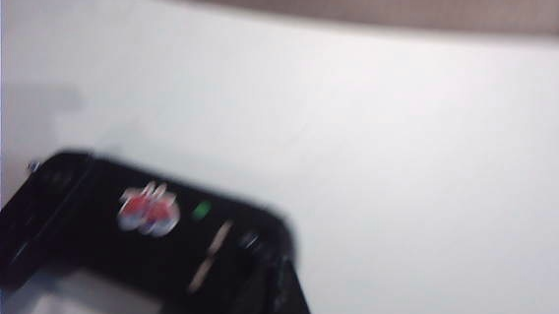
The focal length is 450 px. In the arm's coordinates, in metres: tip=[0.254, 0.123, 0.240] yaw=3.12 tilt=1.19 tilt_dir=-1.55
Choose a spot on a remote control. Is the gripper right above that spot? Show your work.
Remote control: pixel (128, 235)
Spot straight below the gripper: below the image
Gap right in the image ≈ -0.149 m
Gap up in the image ≈ 0.083 m
Image right, in the arm's axes = (cos(yaw), sin(yaw)) = (cos(3.12), sin(3.12)) = (-1.000, 0.022)
Image up, in the arm's axes = (-sin(yaw), cos(yaw)) = (-0.022, -1.000)
Move = gap right × image right + gap up × image up = -0.149 × (-1.000, 0.022) + 0.083 × (-0.022, -1.000) = (0.147, -0.086) m
New position = tip + move = (0.254, 0.123) + (0.147, -0.086) = (0.401, 0.037) m
Distance to move = √(0.147² + (-0.086)²) = 0.170 m
Lined up (within 0.02 m)? 0.170 ≥ 0.02, so no
